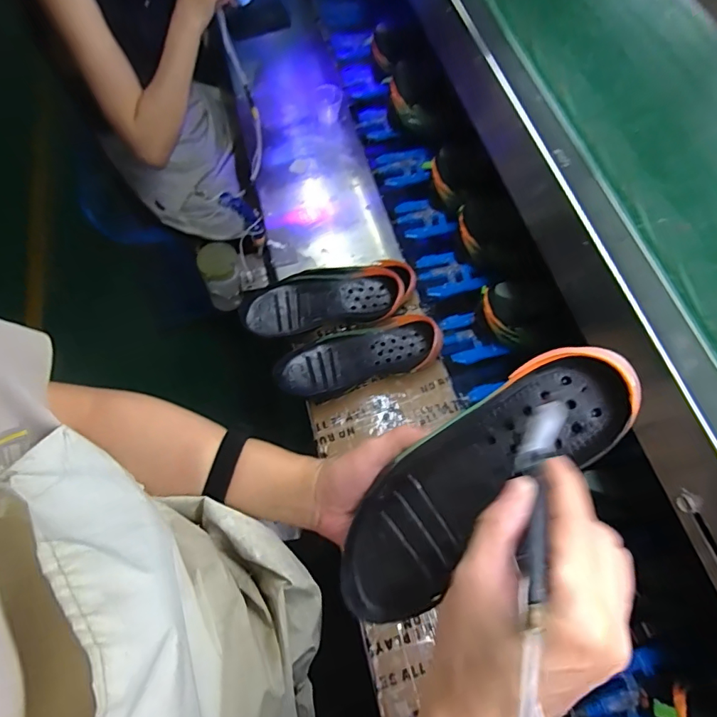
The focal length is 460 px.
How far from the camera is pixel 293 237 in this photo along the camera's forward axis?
89.8 cm

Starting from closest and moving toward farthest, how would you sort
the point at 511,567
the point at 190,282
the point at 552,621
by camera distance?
the point at 552,621, the point at 511,567, the point at 190,282

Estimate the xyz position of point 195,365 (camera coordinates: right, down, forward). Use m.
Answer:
(-0.548, 0.025, 1.558)

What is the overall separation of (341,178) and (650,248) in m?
0.69

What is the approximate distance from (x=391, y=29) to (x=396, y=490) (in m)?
1.03

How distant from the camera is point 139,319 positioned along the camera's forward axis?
5.125 feet

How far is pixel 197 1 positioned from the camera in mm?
759

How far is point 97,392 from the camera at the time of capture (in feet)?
1.35

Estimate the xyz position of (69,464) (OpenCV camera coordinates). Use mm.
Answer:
(-162, 59, 259)

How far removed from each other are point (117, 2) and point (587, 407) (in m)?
1.08

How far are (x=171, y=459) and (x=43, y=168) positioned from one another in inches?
50.49

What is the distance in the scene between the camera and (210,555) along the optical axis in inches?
13.64

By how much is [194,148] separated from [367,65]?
0.47 m

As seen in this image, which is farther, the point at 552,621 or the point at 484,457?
the point at 484,457

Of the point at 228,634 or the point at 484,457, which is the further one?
the point at 484,457

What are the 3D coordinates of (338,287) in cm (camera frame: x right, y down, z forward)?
(-3.4, -11.8, 77.0)

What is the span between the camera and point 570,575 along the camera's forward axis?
0.690 feet

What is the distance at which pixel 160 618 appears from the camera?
208 mm

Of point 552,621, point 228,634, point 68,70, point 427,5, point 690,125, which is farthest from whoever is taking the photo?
point 68,70

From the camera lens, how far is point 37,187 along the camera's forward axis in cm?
132.9

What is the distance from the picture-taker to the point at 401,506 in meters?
0.39

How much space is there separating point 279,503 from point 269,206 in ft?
2.32
